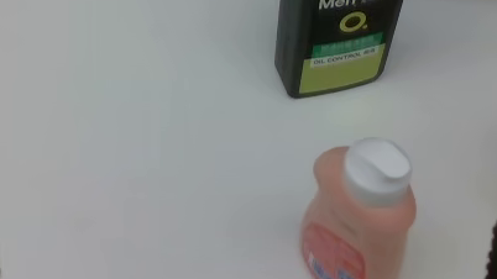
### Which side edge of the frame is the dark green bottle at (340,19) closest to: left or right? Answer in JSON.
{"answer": "right"}

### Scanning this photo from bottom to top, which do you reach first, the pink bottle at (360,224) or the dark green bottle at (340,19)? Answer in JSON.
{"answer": "the pink bottle"}

